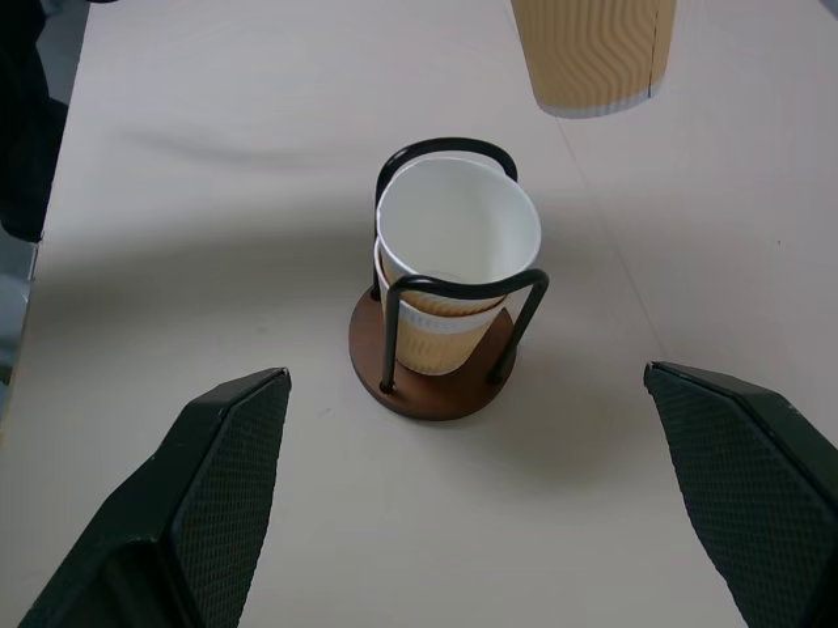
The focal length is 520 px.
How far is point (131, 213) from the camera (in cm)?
34.3
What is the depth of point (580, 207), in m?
0.381
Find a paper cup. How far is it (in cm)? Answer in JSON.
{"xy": [455, 221], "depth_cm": 25.4}
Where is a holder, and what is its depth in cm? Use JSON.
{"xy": [455, 395], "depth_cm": 28.7}
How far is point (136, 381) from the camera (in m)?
0.286
